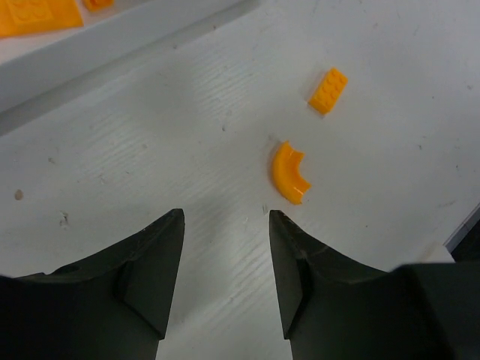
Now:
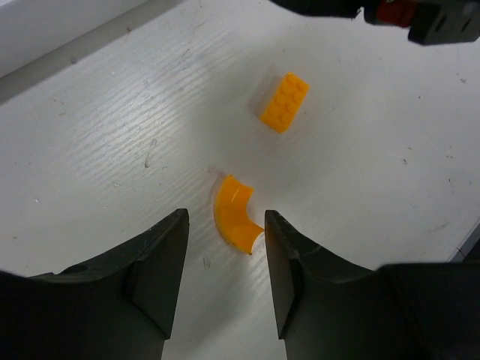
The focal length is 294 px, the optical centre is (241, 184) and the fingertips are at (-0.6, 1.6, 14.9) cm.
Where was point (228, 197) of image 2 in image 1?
[283, 159]
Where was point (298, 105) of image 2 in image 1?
[339, 93]
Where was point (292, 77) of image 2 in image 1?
[335, 71]
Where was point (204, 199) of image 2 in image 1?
[264, 159]
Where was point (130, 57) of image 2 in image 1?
[214, 47]
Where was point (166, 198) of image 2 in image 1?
[236, 156]
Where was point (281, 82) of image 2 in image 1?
[327, 75]
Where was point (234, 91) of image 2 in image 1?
[290, 80]
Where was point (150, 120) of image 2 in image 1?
[227, 95]
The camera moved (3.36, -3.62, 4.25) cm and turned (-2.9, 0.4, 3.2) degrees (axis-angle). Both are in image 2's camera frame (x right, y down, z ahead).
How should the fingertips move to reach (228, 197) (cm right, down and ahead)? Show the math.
Same point in image 1: (283, 159)
Lens distortion: small
With the camera's turn undone = (283, 159) rotated by (2.9, -0.4, -3.2) degrees = (279, 142)
Disparity in y = 142 - 197 = -55 px
Pixels from centre = 142 - 184 = -42 px
Depth = (focal length × move down - pixels from centre × move ahead) / disparity = (294 × (-3.62) - (-42) × 4.25) / (-55) = (-1064.28 - (-178.5)) / (-55) = -885.78 / (-55) = 16.1 cm
Right of the camera = (x - centre x) × depth / focal length = (228 - 241) × 16.1 / 294 = -0.7 cm
Down from the camera = (y - centre y) × depth / focal length = (197 - 184) × 16.1 / 294 = 0.7 cm
Offset = (right, down, depth) - fingertips = (-0.7, 0.7, 16.1) - (-0.6, 1.6, 14.9) = (-0.1, -0.9, 1.2) cm
Between the fingers? maybe
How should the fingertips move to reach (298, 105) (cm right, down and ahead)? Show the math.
Same point in image 1: (339, 93)
Lens distortion: small
With the camera's turn undone = (339, 93) rotated by (2.9, -0.4, -3.2) degrees = (333, 71)
Disparity in x = 333 - 298 = 35 px
Pixels from centre = 333 - 241 = 92 px
Depth = (focal length × move right - pixels from centre × move ahead) / disparity = (294 × 3.36 - 92 × 4.25) / 35 = (987.84 - 391) / 35 = 596.84 / 35 = 17.1 cm
Right of the camera = (x - centre x) × depth / focal length = (298 - 241) × 17.1 / 294 = 3.3 cm
Down from the camera = (y - centre y) × depth / focal length = (105 - 184) × 17.1 / 294 = -4.6 cm
Offset = (right, down, depth) - fingertips = (3.3, -4.6, 17.1) - (-0.6, 1.6, 14.9) = (3.9, -6.2, 2.2) cm
Between the fingers? no
